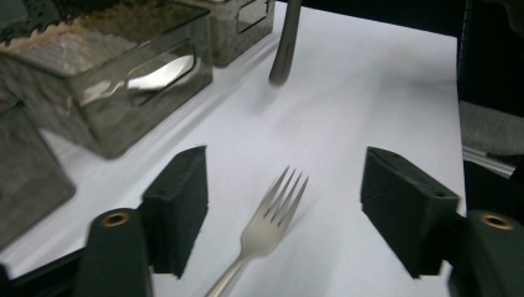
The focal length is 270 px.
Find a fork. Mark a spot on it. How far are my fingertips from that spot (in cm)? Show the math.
Where the fingertips would meet: at (286, 164), depth: about 11.2 cm
Fork: at (272, 214), depth: about 18.9 cm
Forward = object depth - fingertip depth = 18.9 - 11.2 = 7.7 cm
Right of the fingertips: about -0.3 cm
Down from the fingertips: about 4.0 cm
Total distance = sqrt(forward^2 + right^2 + down^2) = sqrt(7.7^2 + (-0.3)^2 + 4.0^2) = 8.7 cm
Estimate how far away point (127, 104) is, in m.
0.206
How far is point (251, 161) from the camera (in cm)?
22.6
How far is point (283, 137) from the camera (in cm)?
24.9
